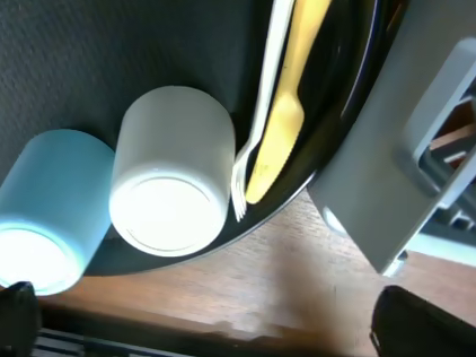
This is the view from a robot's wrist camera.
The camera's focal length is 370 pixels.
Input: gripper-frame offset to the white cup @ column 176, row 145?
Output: left: 1.5 cm / up: 0.7 cm / forward: 9.5 cm
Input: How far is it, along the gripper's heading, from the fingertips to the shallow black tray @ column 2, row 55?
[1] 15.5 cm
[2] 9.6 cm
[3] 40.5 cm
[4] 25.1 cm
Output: 1
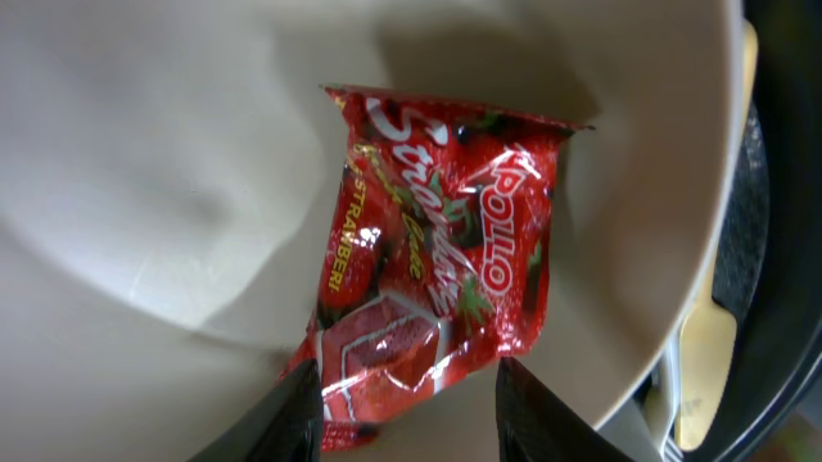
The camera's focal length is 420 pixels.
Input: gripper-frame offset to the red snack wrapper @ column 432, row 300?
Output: right: 0.5 cm / up: 1.8 cm / forward: 0.6 cm
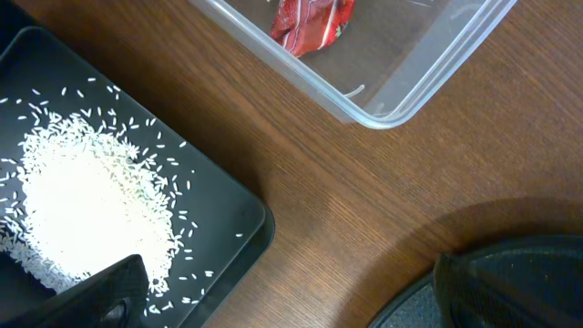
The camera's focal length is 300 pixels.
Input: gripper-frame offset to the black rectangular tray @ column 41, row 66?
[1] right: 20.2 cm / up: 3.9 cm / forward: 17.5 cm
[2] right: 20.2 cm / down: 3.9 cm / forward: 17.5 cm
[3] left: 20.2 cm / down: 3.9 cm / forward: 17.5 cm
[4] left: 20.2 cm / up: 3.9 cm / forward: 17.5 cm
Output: 4
